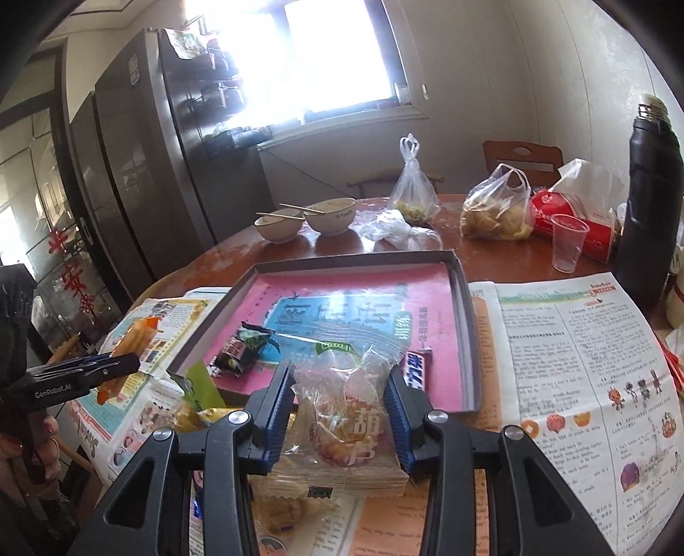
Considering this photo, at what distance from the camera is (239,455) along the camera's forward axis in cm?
6.2

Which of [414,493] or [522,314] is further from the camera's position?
[522,314]

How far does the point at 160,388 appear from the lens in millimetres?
279

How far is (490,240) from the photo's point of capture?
0.42m

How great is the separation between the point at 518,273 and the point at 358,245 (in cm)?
29.5

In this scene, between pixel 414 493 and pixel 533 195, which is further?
pixel 533 195

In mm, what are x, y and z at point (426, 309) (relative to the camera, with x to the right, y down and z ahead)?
(99, 11, 290)

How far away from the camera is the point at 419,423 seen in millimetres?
72

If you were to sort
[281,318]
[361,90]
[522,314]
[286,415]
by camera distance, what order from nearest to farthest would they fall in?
[286,415] → [522,314] → [281,318] → [361,90]

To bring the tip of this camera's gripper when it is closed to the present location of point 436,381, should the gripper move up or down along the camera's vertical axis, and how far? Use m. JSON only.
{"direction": "down", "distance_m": 0.035}

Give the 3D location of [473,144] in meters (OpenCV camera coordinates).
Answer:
(0.667, -0.775, 1.022)

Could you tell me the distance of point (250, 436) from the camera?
0.07 m

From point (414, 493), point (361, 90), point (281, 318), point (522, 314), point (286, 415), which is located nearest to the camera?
point (286, 415)

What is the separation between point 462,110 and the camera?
92.9 centimetres

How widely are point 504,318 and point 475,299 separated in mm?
48

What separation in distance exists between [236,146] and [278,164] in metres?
0.45

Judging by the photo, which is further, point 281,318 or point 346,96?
point 346,96

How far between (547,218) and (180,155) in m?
1.18

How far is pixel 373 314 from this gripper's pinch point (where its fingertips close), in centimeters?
18.1

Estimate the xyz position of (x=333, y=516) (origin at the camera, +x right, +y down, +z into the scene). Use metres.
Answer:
(-0.005, 0.158, 0.144)

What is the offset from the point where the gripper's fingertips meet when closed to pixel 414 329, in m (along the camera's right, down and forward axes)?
(0.079, -0.005, 0.141)

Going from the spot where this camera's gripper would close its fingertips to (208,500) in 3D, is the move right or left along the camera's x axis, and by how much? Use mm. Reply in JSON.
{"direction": "left", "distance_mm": 31}

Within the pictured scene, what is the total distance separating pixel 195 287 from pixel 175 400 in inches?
12.75

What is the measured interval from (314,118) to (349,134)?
0.25 m

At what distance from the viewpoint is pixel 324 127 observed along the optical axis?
3.833 ft

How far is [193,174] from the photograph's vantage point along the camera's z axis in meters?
0.85

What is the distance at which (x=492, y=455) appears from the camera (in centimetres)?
5.9
